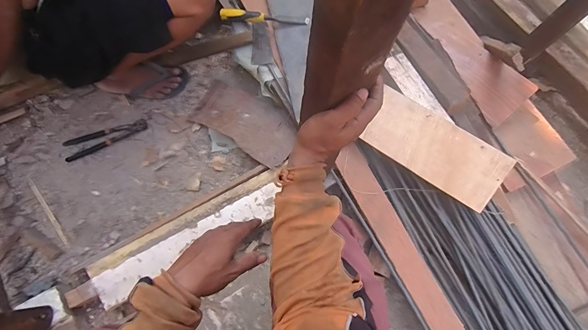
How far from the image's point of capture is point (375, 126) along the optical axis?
2.417 feet

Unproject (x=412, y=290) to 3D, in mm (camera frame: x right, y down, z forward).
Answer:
(258, 273, 676)

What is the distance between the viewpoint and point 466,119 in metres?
0.75

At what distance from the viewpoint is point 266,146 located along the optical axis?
817 mm

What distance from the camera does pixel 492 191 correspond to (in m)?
0.65

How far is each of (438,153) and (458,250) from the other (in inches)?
9.14

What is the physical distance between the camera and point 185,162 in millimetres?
865

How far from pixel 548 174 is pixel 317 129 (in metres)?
0.73

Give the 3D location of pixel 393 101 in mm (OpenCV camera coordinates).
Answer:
(229, -145, 711)

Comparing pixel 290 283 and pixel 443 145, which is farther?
pixel 443 145

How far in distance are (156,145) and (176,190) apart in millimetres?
146

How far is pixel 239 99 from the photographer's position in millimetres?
903

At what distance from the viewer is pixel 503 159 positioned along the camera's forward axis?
0.65 metres

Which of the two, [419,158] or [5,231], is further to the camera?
[5,231]

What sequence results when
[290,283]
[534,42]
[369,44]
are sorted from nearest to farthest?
1. [369,44]
2. [290,283]
3. [534,42]

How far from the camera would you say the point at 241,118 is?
0.87 metres

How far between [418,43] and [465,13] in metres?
0.38

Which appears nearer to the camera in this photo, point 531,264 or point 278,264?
point 278,264

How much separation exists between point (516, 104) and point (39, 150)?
4.119 feet

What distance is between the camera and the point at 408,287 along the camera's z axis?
678 millimetres

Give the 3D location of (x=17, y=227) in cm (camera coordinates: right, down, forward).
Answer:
(-69.8, 15.7, 78.2)

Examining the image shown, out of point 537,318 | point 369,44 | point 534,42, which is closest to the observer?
point 369,44

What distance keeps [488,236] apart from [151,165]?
0.86 meters
